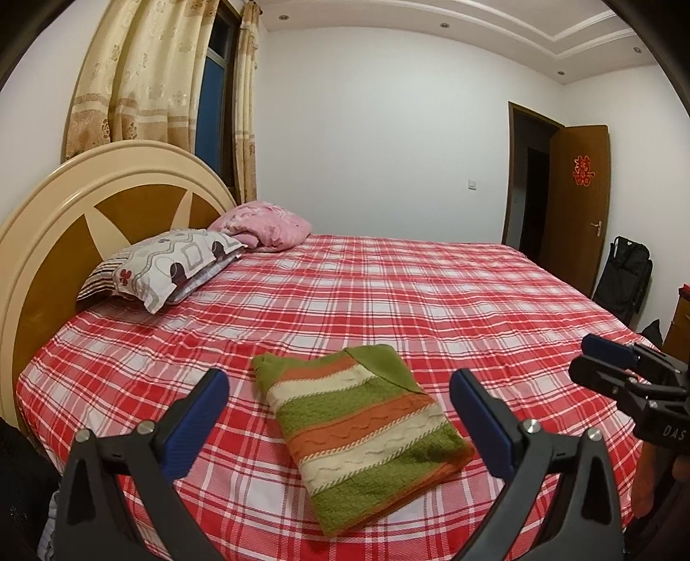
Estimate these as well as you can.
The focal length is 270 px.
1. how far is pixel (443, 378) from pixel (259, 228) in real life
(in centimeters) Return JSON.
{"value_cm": 101.0}
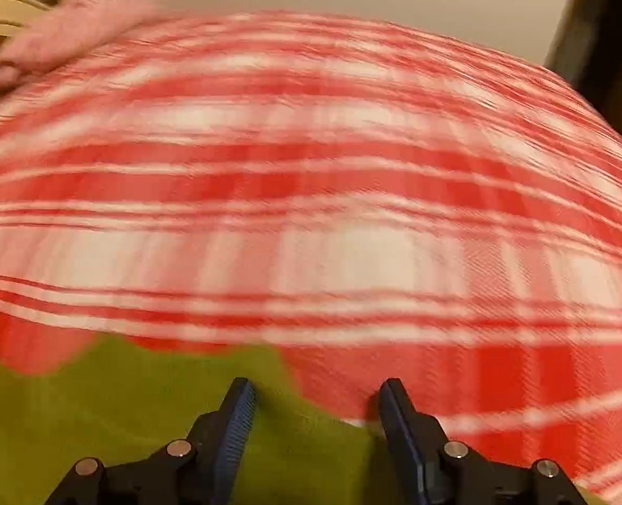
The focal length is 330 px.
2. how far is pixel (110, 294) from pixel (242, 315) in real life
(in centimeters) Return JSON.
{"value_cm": 7.6}
